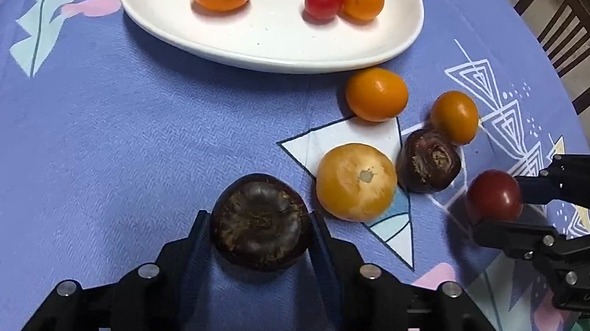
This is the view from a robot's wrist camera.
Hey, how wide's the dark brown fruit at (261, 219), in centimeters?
Roughly 4.0cm
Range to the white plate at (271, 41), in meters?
Roughly 0.183m
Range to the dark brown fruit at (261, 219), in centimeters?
Roughly 10.6cm
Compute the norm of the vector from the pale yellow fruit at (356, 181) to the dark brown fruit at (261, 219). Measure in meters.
Roughly 0.050m
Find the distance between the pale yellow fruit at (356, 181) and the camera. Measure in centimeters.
Roughly 12.5cm
